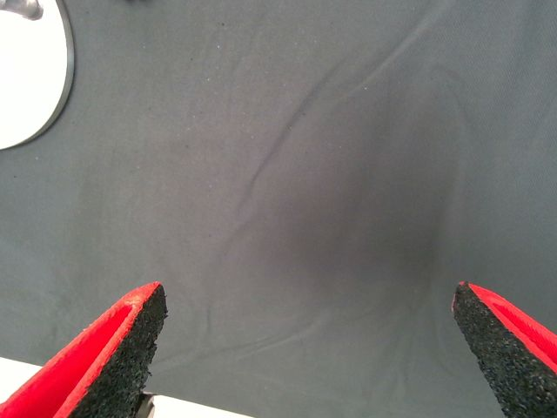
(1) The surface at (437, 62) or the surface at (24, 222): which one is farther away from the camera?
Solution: I think the surface at (24, 222).
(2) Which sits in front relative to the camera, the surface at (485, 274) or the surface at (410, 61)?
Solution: Closer: the surface at (410, 61)
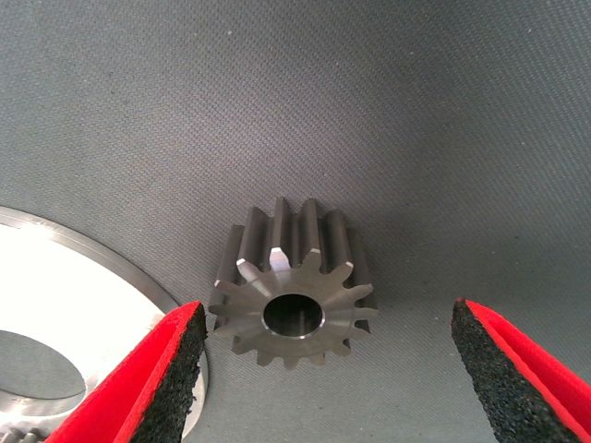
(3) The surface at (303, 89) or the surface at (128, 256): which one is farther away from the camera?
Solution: I think the surface at (128, 256).
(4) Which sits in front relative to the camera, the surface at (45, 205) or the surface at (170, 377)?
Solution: Closer: the surface at (170, 377)
